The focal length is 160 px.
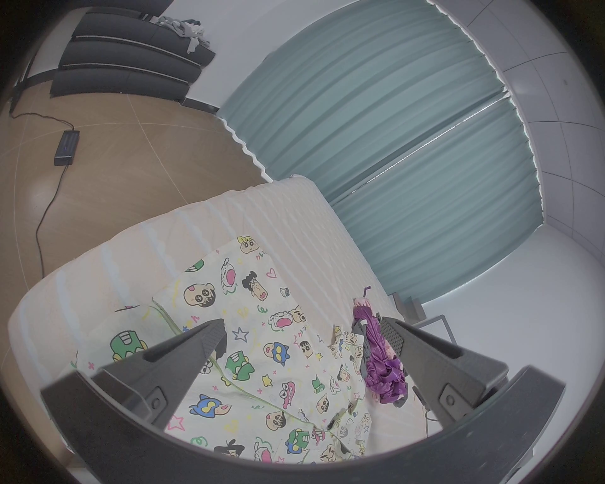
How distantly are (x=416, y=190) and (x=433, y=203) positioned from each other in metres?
0.225

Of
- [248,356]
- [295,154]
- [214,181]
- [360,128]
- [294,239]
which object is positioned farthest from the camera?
[295,154]

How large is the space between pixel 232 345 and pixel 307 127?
5.511ft

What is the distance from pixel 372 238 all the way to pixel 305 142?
3.797 feet

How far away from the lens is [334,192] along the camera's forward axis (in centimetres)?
152.3

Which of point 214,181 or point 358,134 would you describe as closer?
point 214,181

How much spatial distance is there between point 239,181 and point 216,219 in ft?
3.436

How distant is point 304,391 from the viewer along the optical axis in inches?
9.52

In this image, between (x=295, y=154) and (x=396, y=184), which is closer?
(x=396, y=184)

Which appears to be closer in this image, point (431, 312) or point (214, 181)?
point (214, 181)

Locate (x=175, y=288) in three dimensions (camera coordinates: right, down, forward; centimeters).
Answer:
(-17.5, 6.5, 18.7)

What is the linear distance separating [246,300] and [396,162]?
5.118 feet

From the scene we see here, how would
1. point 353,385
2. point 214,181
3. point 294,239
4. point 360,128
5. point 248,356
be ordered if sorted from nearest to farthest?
point 248,356, point 353,385, point 294,239, point 214,181, point 360,128

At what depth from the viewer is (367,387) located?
1.199 feet

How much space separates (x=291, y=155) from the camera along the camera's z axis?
149.4 cm

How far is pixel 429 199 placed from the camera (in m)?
1.282

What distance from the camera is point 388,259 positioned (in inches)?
65.06

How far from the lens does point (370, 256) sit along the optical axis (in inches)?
66.77

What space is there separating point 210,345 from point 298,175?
3.831 ft

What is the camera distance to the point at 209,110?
1.293 meters

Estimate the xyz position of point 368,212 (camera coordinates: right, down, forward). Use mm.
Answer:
(645, -287, 1499)

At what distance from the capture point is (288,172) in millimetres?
1574

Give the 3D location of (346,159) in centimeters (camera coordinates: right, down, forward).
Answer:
(41.0, -75.4, 137.3)
